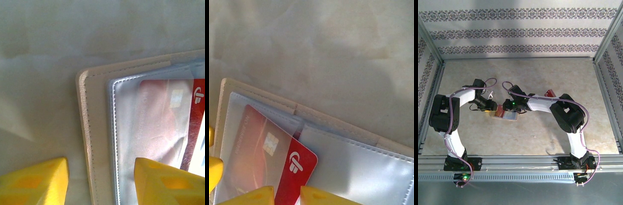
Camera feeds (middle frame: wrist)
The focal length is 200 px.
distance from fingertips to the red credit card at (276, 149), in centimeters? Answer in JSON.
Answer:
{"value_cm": 3}
